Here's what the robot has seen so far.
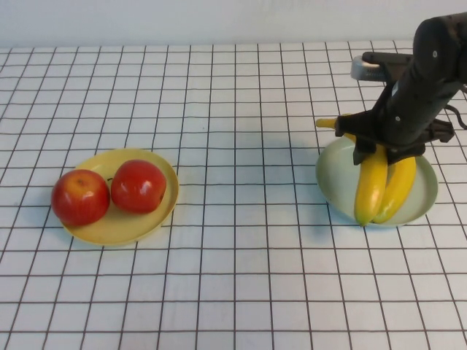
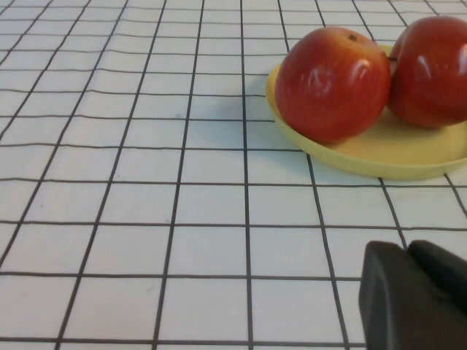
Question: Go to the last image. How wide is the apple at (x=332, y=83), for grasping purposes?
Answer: 7.8 cm.

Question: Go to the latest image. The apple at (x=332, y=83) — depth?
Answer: 29.4 cm.

